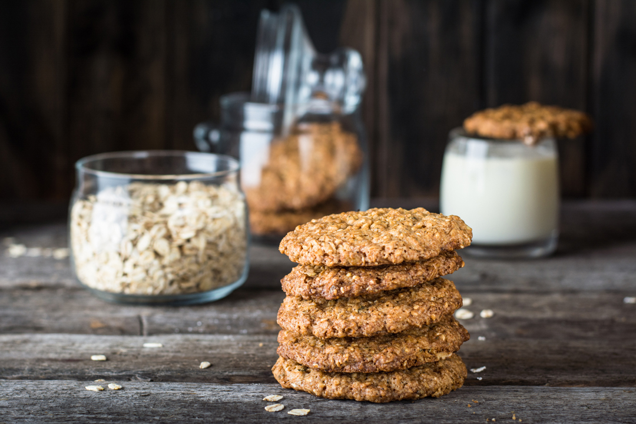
Prompt: Less than 1 m between the lens and the glass jar of rolled oats near (158,227)? Yes or no?
Response: Yes

Prompt: Note to self: check how much farther the glass rim near (155,153) is from the camera than the oatmeal cookie near (374,381). Use m.
Response: 0.163 m

Prompt: How far is the golden brown cookie near (376,348) from where the picture was taken, in m?
Response: 0.430 m

Prompt: Which is nearer to us in this shot, the glass of milk near (502,194) or the point at (56,56)?
Response: The glass of milk near (502,194)

Prompt: Depth of the point at (453,115) from the viewer, in m?
Response: 0.830 m

Prompt: Quick one: depth of the point at (608,178), in m?
Response: 0.837 m

